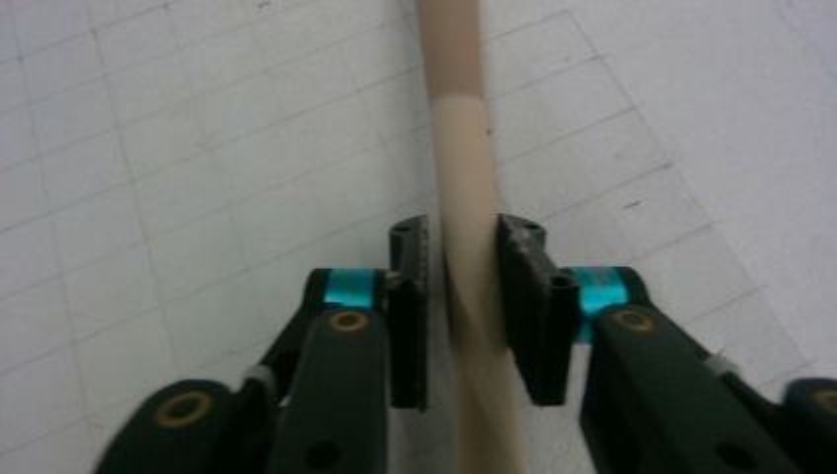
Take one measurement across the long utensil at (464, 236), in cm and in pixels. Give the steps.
Real size ≈ 1.1 cm
Edges: (444, 239), (495, 234)
Apparent size = √((495 − 444)² + (239 − 234)²) = 51 px
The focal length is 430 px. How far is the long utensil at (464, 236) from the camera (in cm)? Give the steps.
Depth = focal length × real size / apparent size = 430 × 1.1 / 51 = 9.3 cm
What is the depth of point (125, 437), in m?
0.049
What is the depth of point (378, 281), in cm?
7.8
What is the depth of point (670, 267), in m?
0.111
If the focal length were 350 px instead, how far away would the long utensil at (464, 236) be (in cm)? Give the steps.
Depth = focal length × real size / apparent size = 350 × 1.1 / 51 = 7.5 cm
